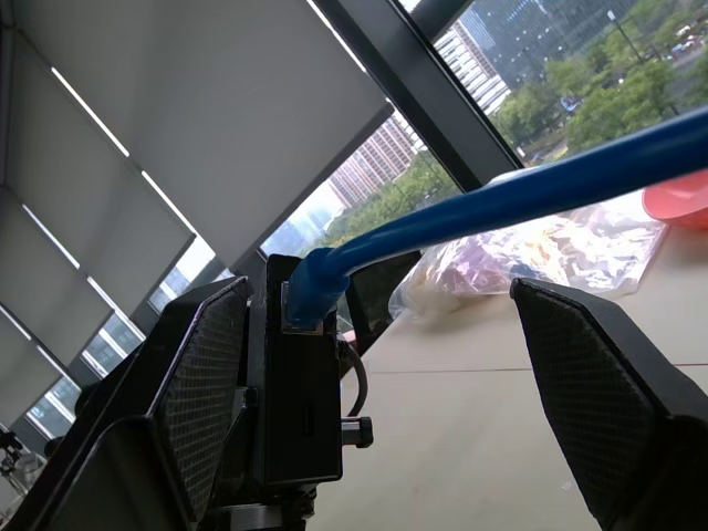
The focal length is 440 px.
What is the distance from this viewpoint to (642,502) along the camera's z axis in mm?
63

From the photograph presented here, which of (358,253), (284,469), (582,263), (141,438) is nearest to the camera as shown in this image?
(141,438)

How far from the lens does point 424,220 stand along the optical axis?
0.078 m

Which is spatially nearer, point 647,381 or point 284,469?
point 647,381

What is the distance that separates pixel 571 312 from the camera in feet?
0.260

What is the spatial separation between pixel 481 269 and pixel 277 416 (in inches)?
17.16

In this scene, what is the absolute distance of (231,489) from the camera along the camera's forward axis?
0.154 m

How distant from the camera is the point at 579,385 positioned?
0.076 meters

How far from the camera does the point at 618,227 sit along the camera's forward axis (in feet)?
1.415

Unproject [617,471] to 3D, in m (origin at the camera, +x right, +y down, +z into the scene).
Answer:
(0.041, 0.031, 0.066)

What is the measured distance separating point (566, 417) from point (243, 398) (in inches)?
3.67

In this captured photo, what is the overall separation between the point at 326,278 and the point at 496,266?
0.456 meters

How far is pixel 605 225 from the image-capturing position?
0.443 metres

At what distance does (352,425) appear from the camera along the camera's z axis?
0.193 metres

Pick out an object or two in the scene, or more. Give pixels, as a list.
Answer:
- blue Ethernet cable (532, 189)

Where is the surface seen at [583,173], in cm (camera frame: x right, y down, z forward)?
(3.4, -1.3, 6.2)

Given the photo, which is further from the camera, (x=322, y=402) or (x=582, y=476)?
(x=322, y=402)

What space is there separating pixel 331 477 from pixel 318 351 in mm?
40
